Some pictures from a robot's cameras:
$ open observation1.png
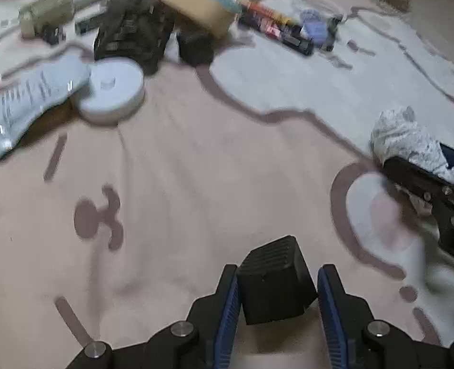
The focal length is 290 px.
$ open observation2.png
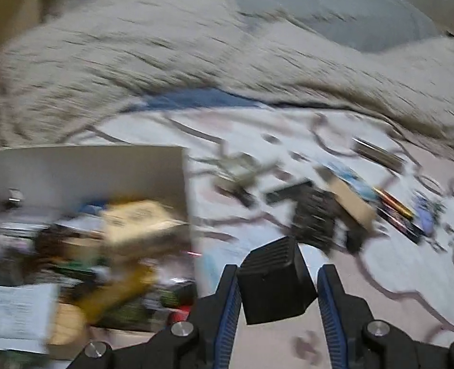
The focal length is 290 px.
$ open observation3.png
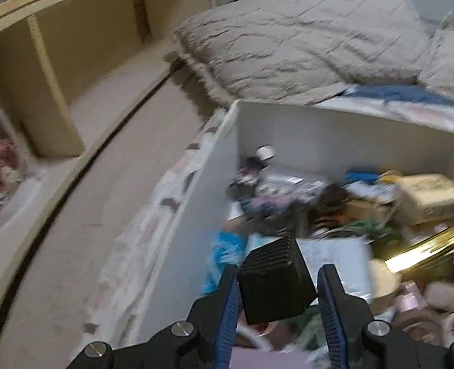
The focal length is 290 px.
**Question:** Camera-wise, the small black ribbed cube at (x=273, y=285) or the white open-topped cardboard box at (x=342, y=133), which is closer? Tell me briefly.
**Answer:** Closer: the small black ribbed cube

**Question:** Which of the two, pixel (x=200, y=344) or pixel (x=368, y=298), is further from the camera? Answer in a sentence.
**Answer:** Pixel (x=368, y=298) is the more distant one.

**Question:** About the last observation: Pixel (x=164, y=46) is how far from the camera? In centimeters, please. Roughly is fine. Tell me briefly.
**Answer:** Roughly 86 centimetres.

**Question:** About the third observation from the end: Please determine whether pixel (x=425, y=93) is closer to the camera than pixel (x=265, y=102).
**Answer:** No

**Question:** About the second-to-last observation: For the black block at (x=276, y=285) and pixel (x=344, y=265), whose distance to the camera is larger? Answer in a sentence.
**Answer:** My answer is pixel (x=344, y=265).

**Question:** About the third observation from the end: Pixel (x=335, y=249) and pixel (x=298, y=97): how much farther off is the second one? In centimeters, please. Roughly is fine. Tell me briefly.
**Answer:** Around 6 centimetres deeper.

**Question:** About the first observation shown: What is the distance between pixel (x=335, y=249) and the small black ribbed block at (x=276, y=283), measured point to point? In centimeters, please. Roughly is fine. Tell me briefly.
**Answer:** About 6 centimetres apart.

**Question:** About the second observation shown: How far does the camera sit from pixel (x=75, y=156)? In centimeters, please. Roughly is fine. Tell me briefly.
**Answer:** 28 centimetres from the camera.

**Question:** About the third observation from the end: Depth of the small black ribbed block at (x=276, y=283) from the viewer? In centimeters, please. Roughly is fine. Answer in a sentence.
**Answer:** Its depth is about 11 centimetres.

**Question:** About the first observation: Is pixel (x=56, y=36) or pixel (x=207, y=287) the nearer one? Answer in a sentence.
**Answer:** Pixel (x=207, y=287) is nearer.

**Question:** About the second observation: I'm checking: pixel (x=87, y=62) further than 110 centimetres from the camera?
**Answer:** No

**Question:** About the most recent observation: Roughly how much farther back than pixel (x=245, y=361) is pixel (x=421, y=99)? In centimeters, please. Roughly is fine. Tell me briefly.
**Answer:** 32 centimetres more distance.

